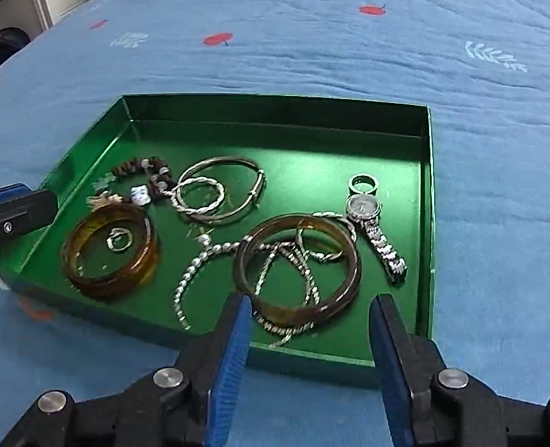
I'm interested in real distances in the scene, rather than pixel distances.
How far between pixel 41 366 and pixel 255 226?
0.600 feet

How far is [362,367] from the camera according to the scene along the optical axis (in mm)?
170

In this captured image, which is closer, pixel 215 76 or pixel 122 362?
pixel 122 362

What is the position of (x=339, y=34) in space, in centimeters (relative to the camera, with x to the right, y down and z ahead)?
(8.6, -26.2, 49.7)

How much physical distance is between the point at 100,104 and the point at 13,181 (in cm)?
14.5

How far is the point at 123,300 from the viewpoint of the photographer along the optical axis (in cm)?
24.6

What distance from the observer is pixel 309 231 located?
0.263 m

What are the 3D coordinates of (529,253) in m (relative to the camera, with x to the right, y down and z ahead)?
(0.173, 0.023, 0.228)

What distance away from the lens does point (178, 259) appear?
0.863 ft

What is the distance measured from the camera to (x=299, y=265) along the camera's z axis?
0.800 feet

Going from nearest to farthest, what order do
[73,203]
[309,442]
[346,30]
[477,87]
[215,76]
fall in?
[309,442] < [73,203] < [477,87] < [215,76] < [346,30]

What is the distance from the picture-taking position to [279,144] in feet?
1.085

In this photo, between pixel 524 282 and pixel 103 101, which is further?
pixel 103 101

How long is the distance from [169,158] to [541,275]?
0.310 m

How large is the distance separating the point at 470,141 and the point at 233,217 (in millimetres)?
217

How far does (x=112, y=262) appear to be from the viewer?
0.266m

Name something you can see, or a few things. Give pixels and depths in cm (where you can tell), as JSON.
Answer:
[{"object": "wristwatch", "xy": [363, 206], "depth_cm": 26.2}, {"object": "brown bangle", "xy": [301, 310]}, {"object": "green tray", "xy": [275, 100], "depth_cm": 32.8}, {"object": "amber bangle", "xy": [109, 282]}]

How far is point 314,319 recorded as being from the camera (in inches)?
8.45
